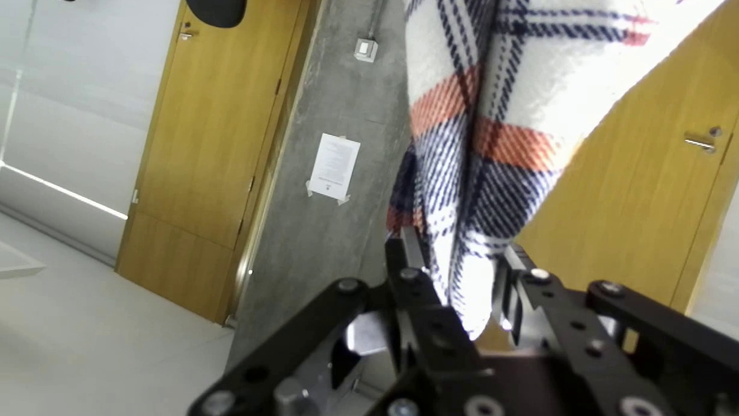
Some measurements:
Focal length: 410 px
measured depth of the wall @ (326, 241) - 2.04 metres
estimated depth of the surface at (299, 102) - 2.10 metres
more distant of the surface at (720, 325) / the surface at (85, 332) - The surface at (85, 332)
